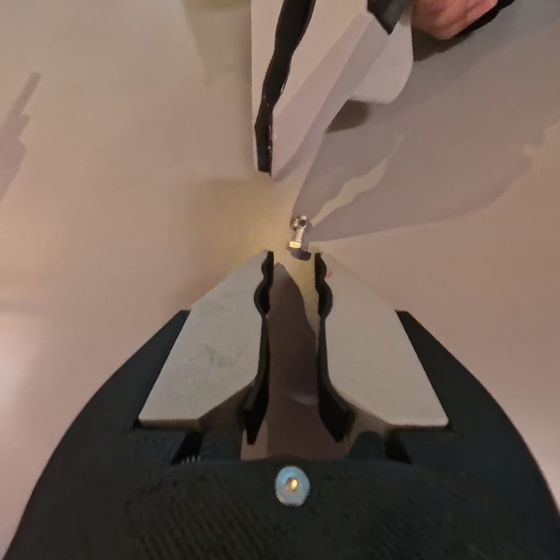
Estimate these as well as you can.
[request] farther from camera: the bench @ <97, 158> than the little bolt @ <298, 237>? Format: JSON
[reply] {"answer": true}
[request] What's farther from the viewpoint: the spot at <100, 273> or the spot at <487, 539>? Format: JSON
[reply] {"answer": "spot at <100, 273>"}
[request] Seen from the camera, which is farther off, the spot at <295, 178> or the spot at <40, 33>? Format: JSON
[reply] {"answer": "spot at <40, 33>"}
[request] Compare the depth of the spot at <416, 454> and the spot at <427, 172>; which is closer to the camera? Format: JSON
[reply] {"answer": "spot at <416, 454>"}
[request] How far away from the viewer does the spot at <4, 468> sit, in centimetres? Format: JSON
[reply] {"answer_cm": 17}
